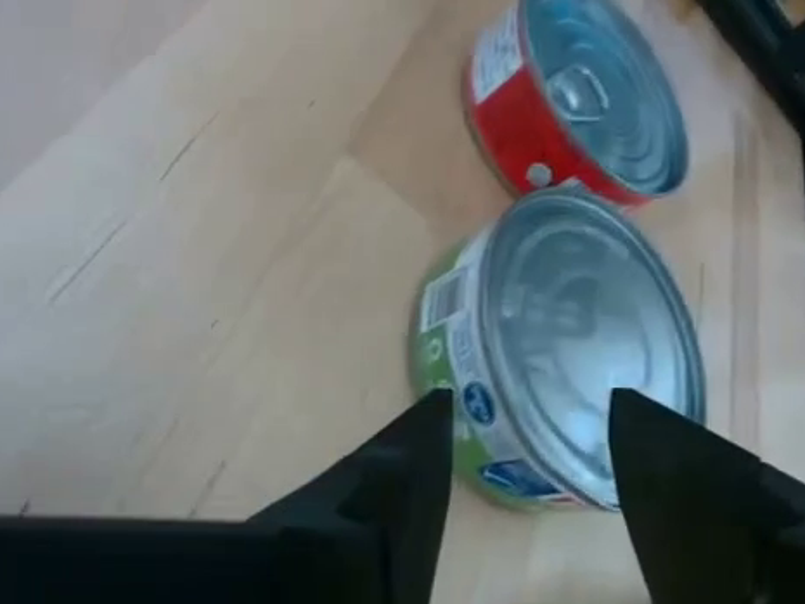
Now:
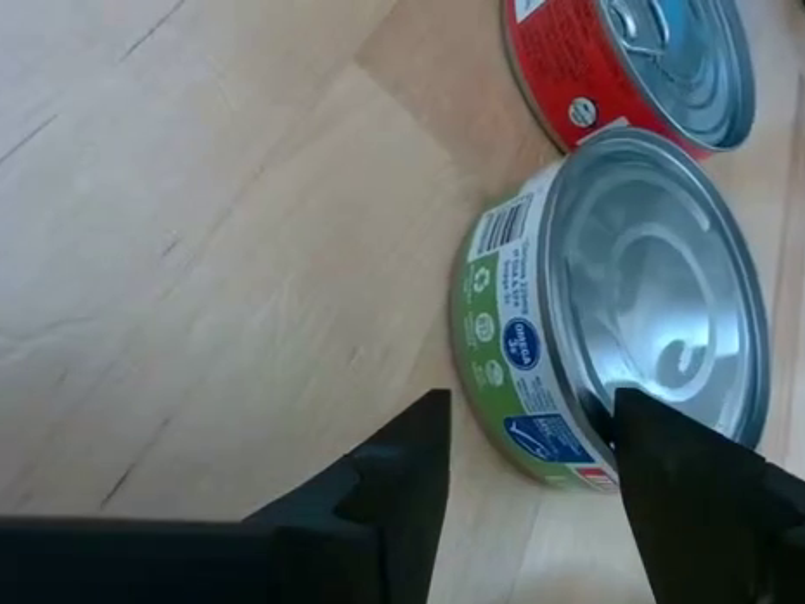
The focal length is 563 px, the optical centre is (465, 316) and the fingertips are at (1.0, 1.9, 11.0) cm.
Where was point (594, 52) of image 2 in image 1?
[543, 127]
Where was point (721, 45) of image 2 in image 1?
[654, 103]
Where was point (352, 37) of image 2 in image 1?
[343, 133]
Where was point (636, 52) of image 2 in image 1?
[579, 122]
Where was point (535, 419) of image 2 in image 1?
[503, 465]
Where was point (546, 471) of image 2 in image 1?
[522, 504]
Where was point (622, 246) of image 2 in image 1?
[556, 291]
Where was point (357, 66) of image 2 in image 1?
[348, 157]
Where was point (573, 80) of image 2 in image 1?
[528, 149]
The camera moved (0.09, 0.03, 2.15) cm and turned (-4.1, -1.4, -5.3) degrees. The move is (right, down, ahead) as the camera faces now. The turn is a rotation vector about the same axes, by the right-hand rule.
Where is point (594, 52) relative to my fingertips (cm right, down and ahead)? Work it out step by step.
In image 1: (543, 127)
Lens distortion: small
Without the rotation = (543, 127) rotated by (4.1, 1.4, 5.3) degrees = (579, 89)
Disparity in y = 89 - 52 = 37 px
Pixels from centre = 89 - 316 = -227 px
Depth = (focal length * move down - pixels from centre * move ahead) / disparity = (563 * 0.03 - (-227) * 2.15) / 37 = (16.89 - (-488.05)) / 37 = 504.94 / 37 = 13.6 cm
Right of the camera = (x - centre x) * depth / focal length = (594 - 465) * 13.6 / 563 = 3.1 cm
Down from the camera = (y - centre y) * depth / focal length = (52 - 316) * 13.6 / 563 = -6.4 cm
Offset = (right, down, depth) - fingertips = (3.1, -6.4, 13.6) - (1.0, 1.9, 11.0) = (2.1, -8.3, 2.6) cm
If I closed now, would that point be between the fingertips? no
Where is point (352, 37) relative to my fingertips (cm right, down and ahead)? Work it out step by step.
In image 1: (343, 133)
Lens distortion: small
Without the rotation = (343, 133) rotated by (4.1, 1.4, 5.3) degrees = (374, 78)
Disparity in y = 78 - 37 = 41 px
Pixels from centre = 78 - 316 = -238 px
Depth = (focal length * move down - pixels from centre * move ahead) / disparity = (563 * 0.03 - (-238) * 2.15) / 41 = (16.89 - (-511.7)) / 41 = 528.59 / 41 = 12.9 cm
Right of the camera = (x - centre x) * depth / focal length = (352 - 465) * 12.9 / 563 = -2.6 cm
Down from the camera = (y - centre y) * depth / focal length = (37 - 316) * 12.9 / 563 = -6.4 cm
Offset = (right, down, depth) - fingertips = (-2.6, -6.4, 12.9) - (1.0, 1.9, 11.0) = (-3.6, -8.3, 1.9) cm
If I closed now, would that point be between the fingertips? no
